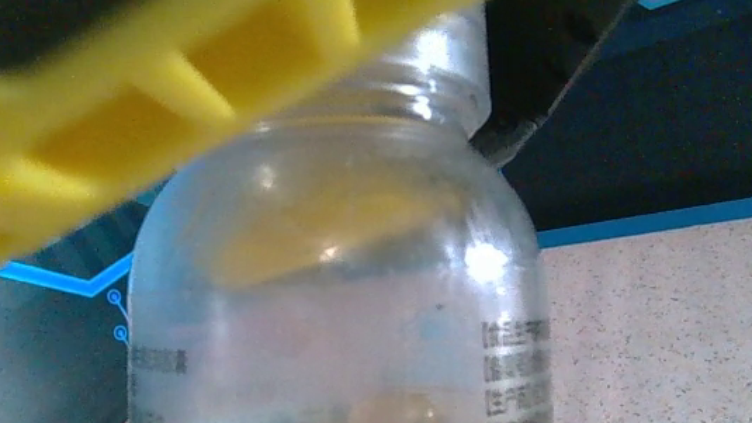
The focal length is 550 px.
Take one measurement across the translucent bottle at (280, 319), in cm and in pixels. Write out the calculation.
Physical size ≈ 4.8 cm
Opposite edges: (129, 325), (548, 311)
Size in pixels = sqrt((548 - 129)^2 + (325 - 311)^2) = 419 px
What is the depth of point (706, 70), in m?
0.508
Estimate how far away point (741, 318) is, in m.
0.391
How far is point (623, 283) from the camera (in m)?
0.488
